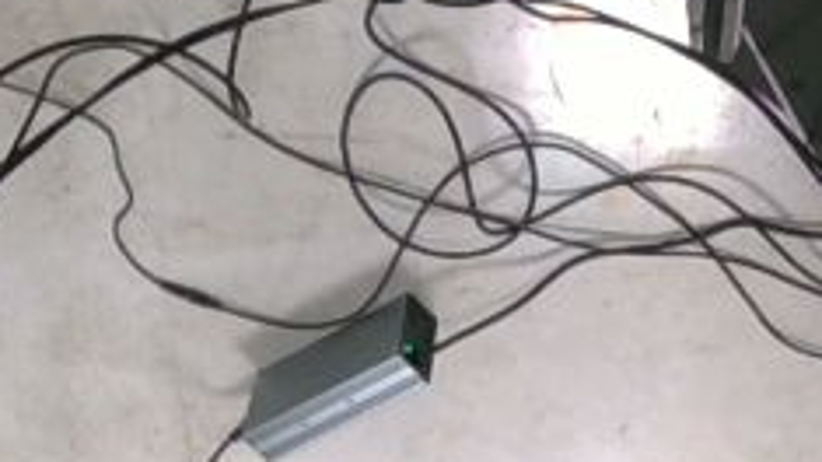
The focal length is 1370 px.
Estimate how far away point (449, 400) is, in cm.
147.8
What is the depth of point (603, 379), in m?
1.463
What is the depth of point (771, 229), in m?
1.348
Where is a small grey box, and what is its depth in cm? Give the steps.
Position in the image: (376, 358)
Endpoints: (246, 424), (436, 326)
Size in pixels = √((436 - 246)² + (424 - 326)²) = 214 px
True size ≈ 21.7 cm
Depth = focal length · true size / size in pixels = 1370 · 21.7 / 214 = 138.9 cm
